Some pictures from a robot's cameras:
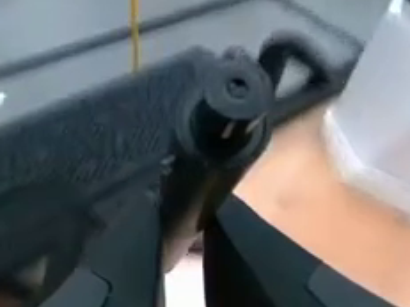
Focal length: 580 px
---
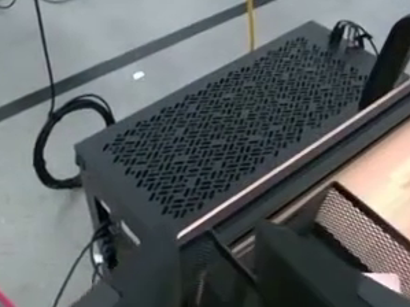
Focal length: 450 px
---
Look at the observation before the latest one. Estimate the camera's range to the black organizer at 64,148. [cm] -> 79.8
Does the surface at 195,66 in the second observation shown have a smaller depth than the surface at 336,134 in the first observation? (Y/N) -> N
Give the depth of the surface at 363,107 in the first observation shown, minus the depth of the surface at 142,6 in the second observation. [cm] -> -156.7
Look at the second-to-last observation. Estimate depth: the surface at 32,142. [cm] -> 79.1
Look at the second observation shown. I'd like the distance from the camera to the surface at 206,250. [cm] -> 18.1
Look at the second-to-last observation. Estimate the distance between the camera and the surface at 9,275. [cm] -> 22.8
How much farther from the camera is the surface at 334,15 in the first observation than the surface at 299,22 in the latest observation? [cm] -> 71.9
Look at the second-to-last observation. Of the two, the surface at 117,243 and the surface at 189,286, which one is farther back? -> surface at 189,286
